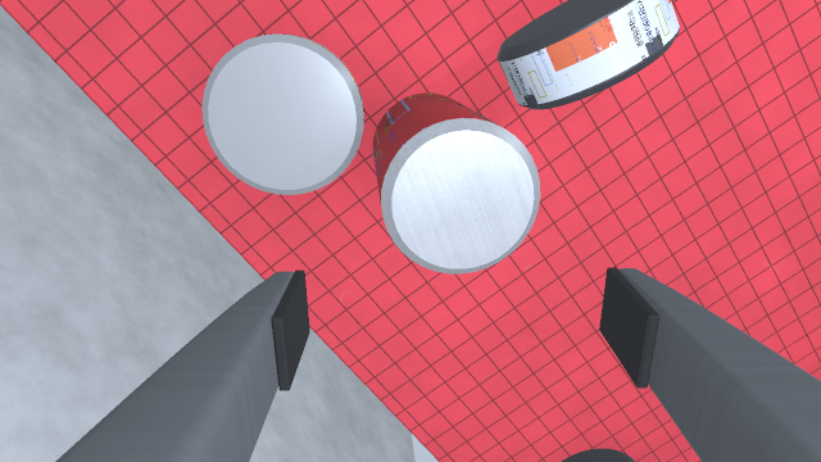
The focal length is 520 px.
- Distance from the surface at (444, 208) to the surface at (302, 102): 11 cm
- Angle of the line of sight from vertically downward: 20°
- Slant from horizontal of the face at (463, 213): 0°
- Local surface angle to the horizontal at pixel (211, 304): 90°
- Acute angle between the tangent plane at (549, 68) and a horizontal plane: 45°
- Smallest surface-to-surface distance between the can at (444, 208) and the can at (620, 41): 2 cm
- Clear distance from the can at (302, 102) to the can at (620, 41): 8 cm
